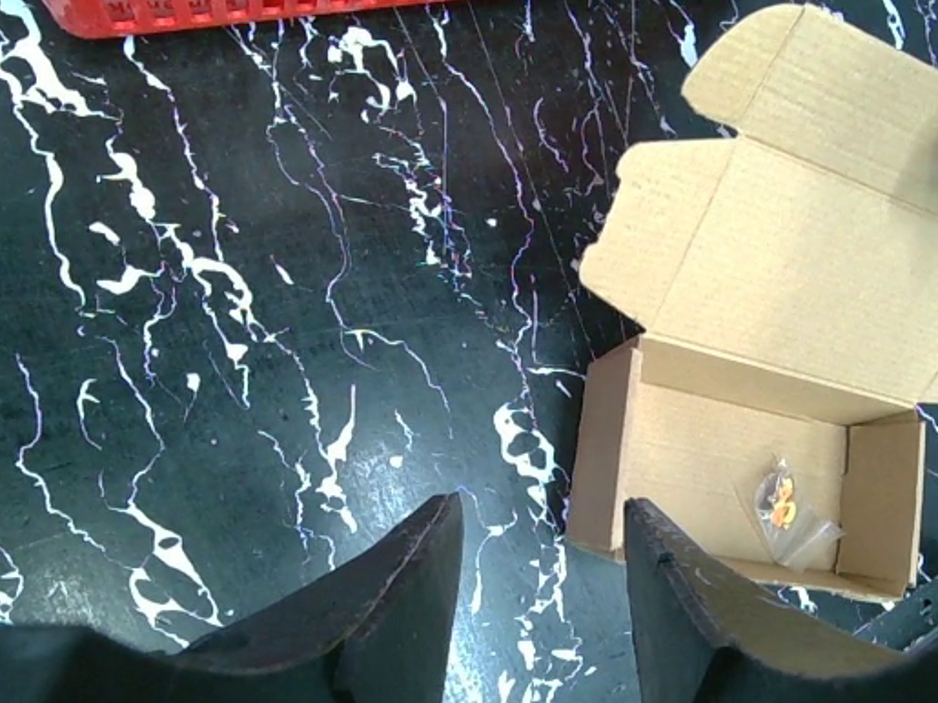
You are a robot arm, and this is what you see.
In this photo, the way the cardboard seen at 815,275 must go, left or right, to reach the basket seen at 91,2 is left.
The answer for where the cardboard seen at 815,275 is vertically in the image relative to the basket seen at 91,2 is down.
